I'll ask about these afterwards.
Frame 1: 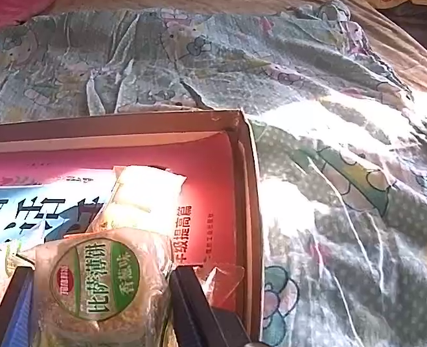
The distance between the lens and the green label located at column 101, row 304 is 100 mm.
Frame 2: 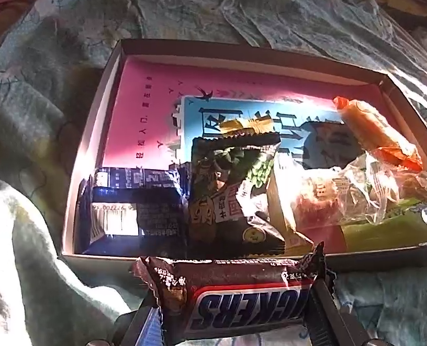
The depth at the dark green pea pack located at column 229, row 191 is 160 mm.
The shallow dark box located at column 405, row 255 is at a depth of 178 mm.
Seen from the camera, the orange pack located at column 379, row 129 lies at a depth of 234 mm.
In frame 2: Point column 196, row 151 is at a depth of 184 mm.
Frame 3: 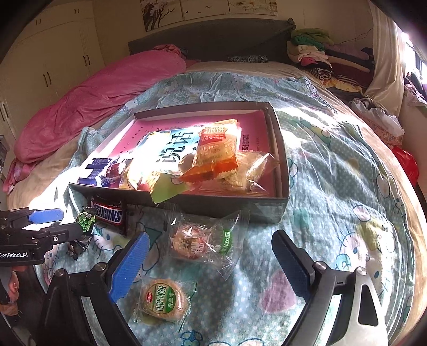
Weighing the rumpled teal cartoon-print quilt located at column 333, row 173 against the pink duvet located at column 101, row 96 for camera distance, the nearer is the rumpled teal cartoon-print quilt.
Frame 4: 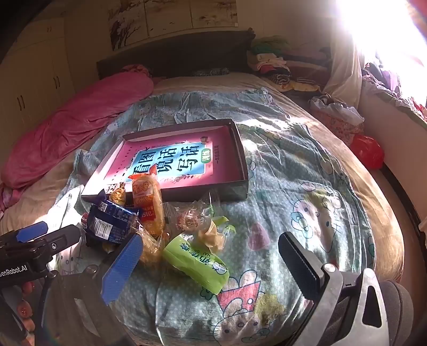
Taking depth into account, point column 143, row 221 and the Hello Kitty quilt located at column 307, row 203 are 244 mm apart.
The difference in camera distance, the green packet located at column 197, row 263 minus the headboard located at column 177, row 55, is -1346 mm.
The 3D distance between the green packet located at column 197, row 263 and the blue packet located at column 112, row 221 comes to 113 mm.
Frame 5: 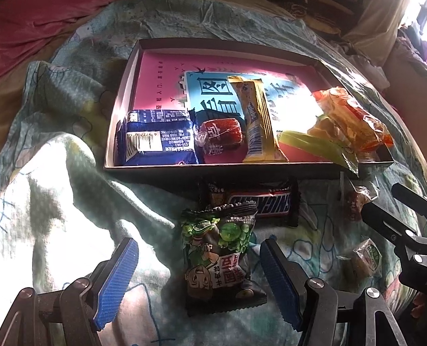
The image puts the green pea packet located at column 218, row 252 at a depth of 118 mm.
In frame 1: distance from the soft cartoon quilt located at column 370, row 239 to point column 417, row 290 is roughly 45 mm
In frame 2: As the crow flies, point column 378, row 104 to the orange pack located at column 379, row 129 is 109 mm.
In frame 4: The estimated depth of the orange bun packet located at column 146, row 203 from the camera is 198 mm.
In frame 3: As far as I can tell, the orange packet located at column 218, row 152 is 122 mm from the camera.
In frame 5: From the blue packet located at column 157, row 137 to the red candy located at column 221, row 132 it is 49 mm.
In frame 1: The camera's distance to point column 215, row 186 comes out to 274 mm.
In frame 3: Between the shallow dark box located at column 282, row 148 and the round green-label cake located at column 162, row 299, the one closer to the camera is the round green-label cake.
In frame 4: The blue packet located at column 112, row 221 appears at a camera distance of 168 mm.
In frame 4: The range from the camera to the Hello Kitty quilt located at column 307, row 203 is 229 mm.
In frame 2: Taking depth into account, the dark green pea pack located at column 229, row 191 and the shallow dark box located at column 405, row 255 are 125 mm apart.
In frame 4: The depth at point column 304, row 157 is 293 mm.
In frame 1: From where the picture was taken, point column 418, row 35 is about 1283 mm away.
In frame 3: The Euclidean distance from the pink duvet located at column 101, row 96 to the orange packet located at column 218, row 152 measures 690 mm.
